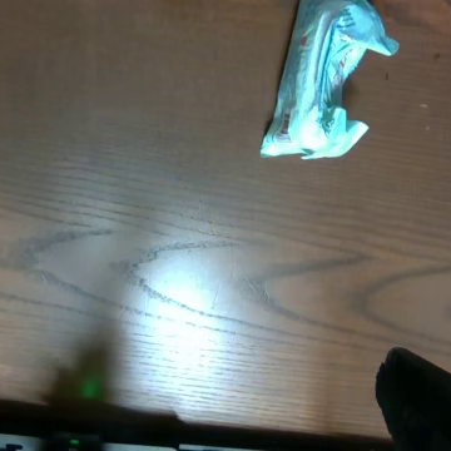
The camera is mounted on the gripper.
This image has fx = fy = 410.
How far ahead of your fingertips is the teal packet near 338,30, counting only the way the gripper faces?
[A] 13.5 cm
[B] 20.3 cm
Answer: [B]
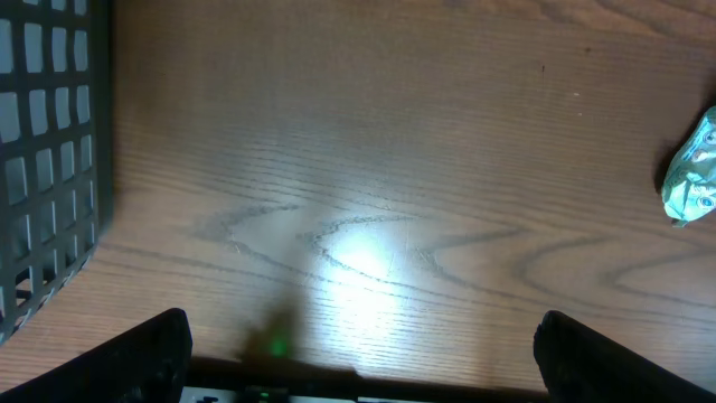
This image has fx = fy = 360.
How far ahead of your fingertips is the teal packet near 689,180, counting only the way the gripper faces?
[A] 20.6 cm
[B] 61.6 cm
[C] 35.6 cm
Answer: [A]
